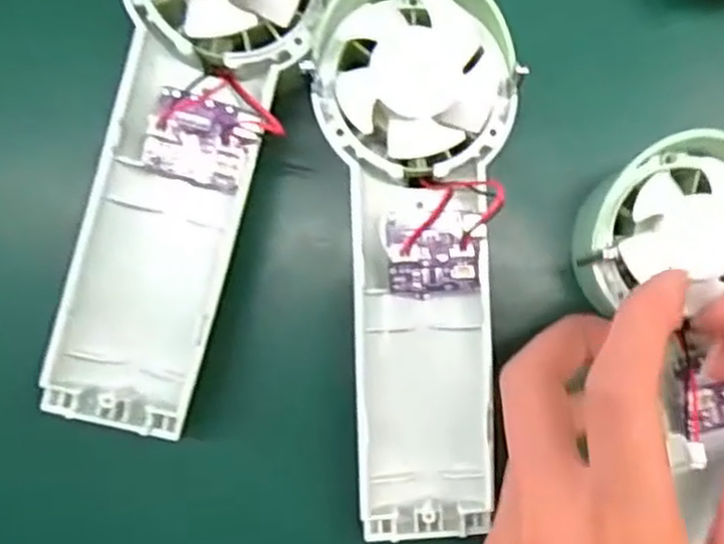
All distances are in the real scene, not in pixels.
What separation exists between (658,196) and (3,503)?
0.497 m

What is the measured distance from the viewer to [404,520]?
24.2 cm

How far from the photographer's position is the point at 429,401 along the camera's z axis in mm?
255

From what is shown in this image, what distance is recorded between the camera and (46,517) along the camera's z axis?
23.35 inches

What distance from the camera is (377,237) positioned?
0.244 metres

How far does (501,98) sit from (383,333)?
0.085m

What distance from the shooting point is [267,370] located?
0.962 ft

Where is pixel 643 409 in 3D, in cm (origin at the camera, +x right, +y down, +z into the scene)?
(7.3, 3.6, 18.3)

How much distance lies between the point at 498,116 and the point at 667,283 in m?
0.078

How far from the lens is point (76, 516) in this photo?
2.029 feet

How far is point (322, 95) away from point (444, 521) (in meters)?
0.140

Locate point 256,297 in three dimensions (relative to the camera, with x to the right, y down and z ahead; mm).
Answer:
(-35, 10, 287)

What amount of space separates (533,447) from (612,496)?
0.030m

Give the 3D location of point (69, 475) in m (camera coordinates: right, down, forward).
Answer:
(-0.209, 0.153, 0.611)

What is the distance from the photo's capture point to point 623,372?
186 millimetres

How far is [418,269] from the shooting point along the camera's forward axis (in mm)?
242

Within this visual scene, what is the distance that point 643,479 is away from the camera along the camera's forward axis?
18.0 centimetres

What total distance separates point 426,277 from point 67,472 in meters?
0.458
